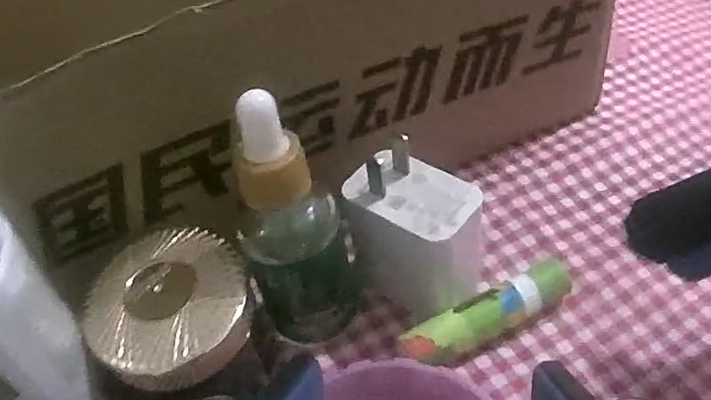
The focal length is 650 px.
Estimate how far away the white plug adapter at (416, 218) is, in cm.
21.7
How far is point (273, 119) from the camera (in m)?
0.167
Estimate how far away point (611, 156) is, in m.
0.284
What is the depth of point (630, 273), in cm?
24.0
